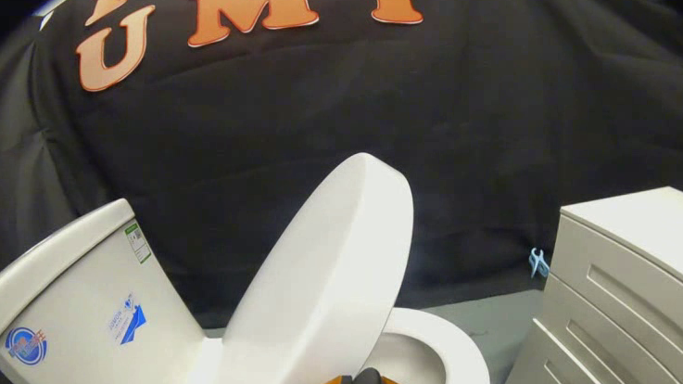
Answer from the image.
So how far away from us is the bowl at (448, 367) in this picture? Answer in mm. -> 367 millimetres.
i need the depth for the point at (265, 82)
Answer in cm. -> 87.6 centimetres.
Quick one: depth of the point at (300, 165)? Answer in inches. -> 38.2 inches.
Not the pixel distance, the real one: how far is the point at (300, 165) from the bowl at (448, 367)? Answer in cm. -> 78.1 centimetres.
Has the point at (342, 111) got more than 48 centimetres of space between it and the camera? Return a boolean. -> True
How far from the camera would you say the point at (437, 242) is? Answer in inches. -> 43.9 inches.
